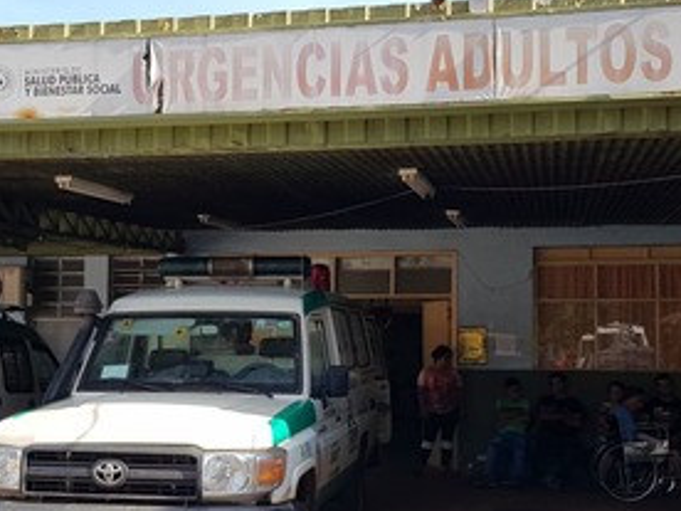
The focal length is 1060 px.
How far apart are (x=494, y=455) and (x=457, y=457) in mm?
940

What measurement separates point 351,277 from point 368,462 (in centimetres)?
490

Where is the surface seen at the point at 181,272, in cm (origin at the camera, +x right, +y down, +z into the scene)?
(-139, 15, 922)

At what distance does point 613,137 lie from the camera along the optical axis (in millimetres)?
7139

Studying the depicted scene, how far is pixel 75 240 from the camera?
12.3m

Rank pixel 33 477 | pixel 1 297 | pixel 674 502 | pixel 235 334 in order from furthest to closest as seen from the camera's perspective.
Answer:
pixel 1 297 → pixel 674 502 → pixel 235 334 → pixel 33 477

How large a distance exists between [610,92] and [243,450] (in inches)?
127

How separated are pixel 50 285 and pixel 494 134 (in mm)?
9702

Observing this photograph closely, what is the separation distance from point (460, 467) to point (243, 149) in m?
7.56

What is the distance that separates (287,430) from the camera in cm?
615

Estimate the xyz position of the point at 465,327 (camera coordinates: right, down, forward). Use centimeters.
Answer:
(162, 94, 1388)

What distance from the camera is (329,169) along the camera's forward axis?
8998mm

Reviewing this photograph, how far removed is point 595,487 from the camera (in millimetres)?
12909

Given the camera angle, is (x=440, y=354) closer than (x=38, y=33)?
No

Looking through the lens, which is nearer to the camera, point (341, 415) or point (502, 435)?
point (341, 415)

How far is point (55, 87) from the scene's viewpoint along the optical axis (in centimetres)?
752

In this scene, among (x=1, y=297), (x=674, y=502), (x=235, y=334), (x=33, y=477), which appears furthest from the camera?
(x=1, y=297)

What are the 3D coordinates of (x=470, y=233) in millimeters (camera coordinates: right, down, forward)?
(1682, -285, 13913)

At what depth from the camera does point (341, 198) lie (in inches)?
431

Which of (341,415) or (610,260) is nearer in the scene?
(341,415)

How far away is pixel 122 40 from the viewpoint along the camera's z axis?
7454 millimetres

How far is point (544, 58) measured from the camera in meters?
6.89

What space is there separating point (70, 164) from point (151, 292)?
138cm
